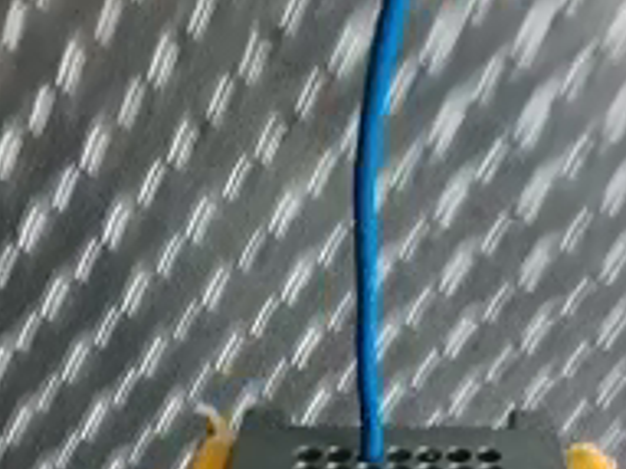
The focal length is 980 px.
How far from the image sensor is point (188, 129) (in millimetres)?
230

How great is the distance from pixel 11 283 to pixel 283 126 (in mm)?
80

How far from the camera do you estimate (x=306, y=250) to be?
0.24m

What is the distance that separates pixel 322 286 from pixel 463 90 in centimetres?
6.0

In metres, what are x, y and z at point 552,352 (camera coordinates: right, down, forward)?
(0.063, 0.031, 0.253)

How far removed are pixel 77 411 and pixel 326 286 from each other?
0.256 ft

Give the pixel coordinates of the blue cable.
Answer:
[368, 234]

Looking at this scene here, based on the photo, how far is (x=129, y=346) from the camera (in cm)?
25.8

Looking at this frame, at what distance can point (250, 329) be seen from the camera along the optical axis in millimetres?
254

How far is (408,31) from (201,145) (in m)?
0.05

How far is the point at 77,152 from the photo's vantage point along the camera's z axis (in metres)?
0.23

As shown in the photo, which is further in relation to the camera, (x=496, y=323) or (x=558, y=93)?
(x=496, y=323)

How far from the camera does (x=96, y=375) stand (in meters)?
0.26

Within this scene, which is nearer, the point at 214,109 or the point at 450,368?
the point at 214,109

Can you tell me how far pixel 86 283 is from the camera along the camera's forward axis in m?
0.25

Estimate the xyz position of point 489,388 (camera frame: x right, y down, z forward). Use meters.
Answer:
(0.047, 0.041, 0.260)

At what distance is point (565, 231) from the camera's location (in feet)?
0.78

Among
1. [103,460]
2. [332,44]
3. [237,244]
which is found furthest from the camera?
[103,460]
